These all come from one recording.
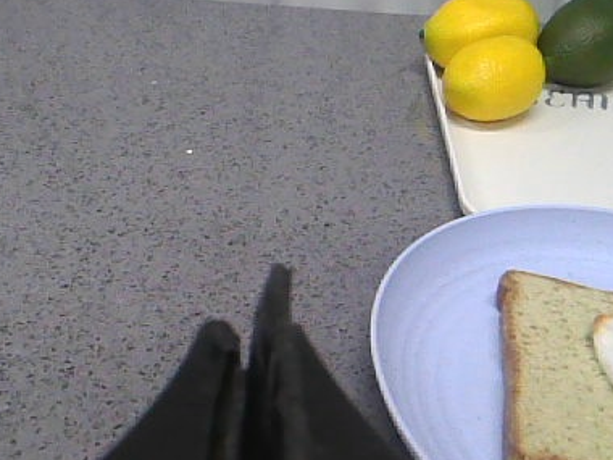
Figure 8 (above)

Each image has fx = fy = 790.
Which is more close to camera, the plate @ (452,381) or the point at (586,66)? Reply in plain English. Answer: The plate @ (452,381) is in front.
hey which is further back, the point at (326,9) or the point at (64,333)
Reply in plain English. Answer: It would be the point at (326,9).
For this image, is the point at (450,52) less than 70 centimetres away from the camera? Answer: yes
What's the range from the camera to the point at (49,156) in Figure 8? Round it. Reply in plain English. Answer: Looks like 48 centimetres.
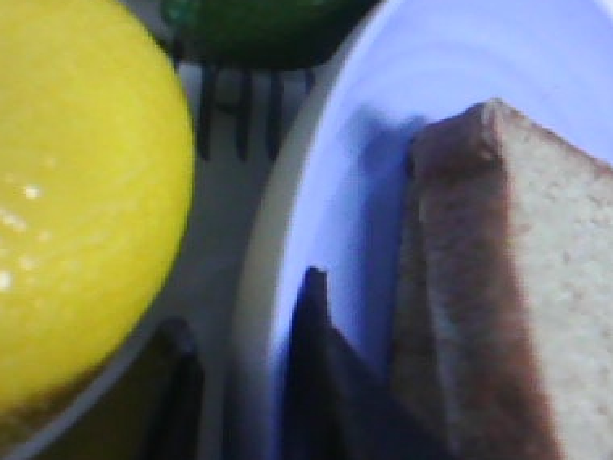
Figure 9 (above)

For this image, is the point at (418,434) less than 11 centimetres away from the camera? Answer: yes
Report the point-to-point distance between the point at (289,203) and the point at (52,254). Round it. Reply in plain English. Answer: Roughly 4 centimetres.
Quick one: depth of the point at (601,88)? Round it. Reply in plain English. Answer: Roughly 21 centimetres from the viewpoint.
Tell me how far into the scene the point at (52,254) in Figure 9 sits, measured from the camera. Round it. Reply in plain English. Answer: 9 centimetres, roughly.
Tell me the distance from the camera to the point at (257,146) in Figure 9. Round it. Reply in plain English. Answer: Close to 19 centimetres.
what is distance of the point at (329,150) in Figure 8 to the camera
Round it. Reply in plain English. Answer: About 51 centimetres from the camera.
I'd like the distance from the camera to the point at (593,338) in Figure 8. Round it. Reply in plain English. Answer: The camera is 35 centimetres from the point at (593,338) in Figure 8.
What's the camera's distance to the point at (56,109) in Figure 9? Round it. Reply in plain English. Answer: It's about 10 centimetres away.
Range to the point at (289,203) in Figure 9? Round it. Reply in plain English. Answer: Approximately 12 centimetres.
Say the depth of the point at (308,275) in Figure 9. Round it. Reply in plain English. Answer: Estimated at 13 centimetres.
